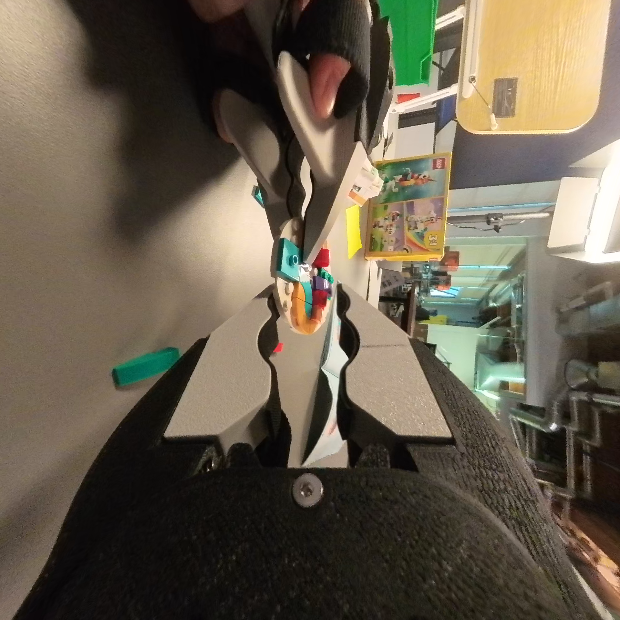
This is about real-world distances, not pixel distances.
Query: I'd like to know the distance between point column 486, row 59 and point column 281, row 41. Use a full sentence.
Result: As the crow flies, point column 486, row 59 to point column 281, row 41 is 24.2 inches.
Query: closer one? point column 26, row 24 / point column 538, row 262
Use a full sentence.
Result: In this photo, of point column 26, row 24 and point column 538, row 262, the one closer to the camera is point column 26, row 24.
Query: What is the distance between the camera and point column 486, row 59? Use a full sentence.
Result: From the lens, point column 486, row 59 is about 18.9 inches away.
